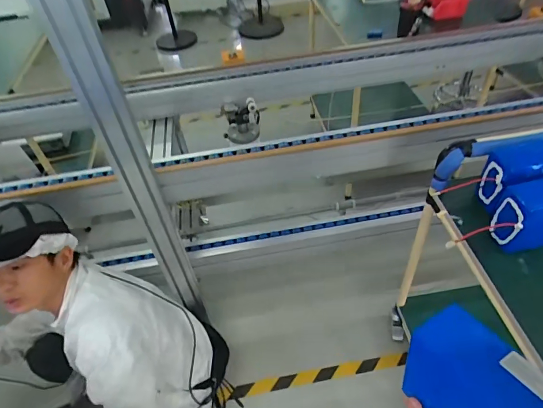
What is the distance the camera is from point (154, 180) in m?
0.953

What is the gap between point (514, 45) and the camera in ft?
4.147

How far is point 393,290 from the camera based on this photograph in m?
1.457

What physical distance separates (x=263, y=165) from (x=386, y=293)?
78.5 centimetres

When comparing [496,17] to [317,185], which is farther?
[496,17]

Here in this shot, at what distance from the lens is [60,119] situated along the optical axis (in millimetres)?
1254

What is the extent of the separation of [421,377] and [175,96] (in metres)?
1.115

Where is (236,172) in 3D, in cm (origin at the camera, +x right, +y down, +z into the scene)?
(-8.8, -8.1, 98.6)

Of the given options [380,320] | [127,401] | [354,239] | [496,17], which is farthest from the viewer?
[496,17]

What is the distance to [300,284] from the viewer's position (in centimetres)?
155.0

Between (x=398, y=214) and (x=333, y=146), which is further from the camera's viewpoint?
(x=398, y=214)

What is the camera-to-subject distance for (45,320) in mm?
1040

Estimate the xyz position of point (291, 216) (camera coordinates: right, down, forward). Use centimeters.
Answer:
(7.7, 4.8, 143.9)

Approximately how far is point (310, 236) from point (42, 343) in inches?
32.35

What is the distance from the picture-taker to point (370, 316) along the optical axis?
1453mm

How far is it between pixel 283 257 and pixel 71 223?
82.0 cm

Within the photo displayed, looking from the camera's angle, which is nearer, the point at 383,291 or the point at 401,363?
the point at 401,363

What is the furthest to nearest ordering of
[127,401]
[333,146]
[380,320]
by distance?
1. [380,320]
2. [333,146]
3. [127,401]

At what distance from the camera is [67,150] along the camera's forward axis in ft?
6.947

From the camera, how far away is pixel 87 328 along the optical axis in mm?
856

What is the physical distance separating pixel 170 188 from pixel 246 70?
51.2 centimetres

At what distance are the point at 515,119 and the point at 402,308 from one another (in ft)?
2.246

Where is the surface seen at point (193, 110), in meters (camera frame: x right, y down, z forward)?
(-0.267, -0.321, 1.336)
